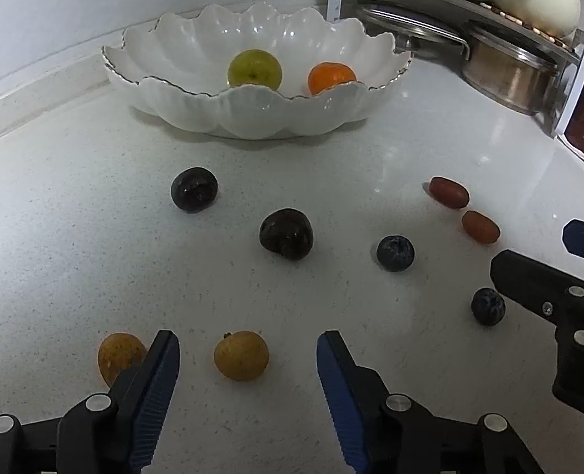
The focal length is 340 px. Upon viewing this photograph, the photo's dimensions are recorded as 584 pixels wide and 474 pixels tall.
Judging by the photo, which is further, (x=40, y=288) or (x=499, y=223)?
(x=499, y=223)

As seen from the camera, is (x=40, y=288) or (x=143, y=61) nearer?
(x=40, y=288)

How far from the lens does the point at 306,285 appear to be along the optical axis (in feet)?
0.594

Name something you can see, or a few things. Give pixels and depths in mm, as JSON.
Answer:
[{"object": "yellow fruit", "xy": [241, 355], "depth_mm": 133}, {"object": "green fruit", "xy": [255, 69], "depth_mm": 267}, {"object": "desk", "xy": [29, 274], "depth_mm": 165}, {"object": "scalloped white bowl", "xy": [252, 113], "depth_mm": 203}]

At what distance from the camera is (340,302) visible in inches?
6.94

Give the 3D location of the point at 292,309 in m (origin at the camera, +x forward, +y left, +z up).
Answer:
(0.171, -0.001, -0.037)

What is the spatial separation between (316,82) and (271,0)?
0.959 feet

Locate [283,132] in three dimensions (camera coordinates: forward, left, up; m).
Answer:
(0.243, 0.005, 0.077)

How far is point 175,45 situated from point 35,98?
175 mm

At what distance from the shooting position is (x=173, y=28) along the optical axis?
12.85 inches

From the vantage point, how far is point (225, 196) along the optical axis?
22.2cm

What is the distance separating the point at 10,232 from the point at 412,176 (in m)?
0.308

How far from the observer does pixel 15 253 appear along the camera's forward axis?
0.174 meters

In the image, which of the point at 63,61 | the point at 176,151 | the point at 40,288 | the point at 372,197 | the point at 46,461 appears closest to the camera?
the point at 46,461

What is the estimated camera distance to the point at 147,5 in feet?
1.082

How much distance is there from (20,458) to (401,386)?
15.3 centimetres

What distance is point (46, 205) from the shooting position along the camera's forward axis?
20.5 cm

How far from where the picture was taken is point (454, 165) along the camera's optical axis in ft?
0.899
